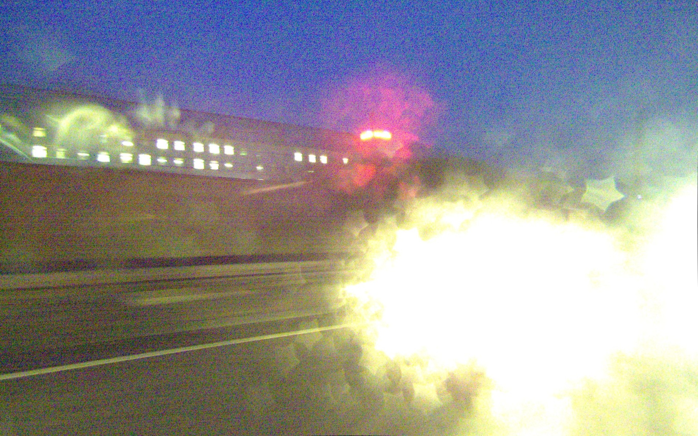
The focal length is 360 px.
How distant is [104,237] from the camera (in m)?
5.58

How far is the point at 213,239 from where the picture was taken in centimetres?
640

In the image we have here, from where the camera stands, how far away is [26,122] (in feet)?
207

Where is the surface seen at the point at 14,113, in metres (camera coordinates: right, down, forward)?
(-58.36, -17.88, 62.02)

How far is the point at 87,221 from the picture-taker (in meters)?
5.46

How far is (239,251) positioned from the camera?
6.61 metres

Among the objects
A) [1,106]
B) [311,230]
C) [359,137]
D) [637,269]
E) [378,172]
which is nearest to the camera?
[637,269]

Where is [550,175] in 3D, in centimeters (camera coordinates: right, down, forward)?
(650, -143, 1170)

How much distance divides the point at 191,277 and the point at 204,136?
262 feet

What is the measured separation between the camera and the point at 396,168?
840 centimetres

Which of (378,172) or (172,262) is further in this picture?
(378,172)

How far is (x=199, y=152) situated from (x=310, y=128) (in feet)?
256

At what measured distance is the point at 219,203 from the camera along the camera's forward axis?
6.41 metres

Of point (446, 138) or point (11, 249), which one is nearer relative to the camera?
point (11, 249)

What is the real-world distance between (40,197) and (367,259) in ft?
16.8

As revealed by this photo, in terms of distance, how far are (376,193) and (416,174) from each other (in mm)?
1793

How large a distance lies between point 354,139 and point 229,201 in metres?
3.01

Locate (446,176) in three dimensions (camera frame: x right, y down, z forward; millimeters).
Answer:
(2462, -1096, 9335)

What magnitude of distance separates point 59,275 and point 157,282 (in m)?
1.08

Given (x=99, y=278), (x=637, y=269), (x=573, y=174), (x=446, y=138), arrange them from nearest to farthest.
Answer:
(x=637, y=269)
(x=99, y=278)
(x=446, y=138)
(x=573, y=174)

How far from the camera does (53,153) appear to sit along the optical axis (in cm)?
6531

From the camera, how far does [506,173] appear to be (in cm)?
1053

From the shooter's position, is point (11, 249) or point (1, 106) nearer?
point (11, 249)
